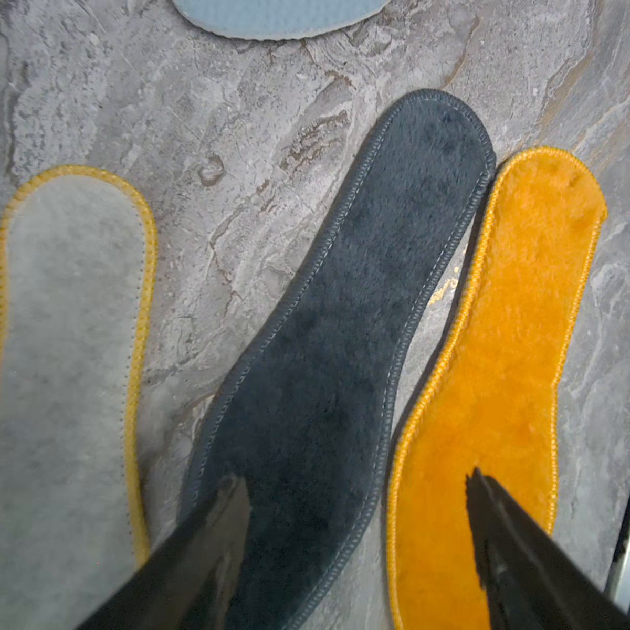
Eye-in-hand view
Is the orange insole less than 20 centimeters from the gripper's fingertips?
Yes
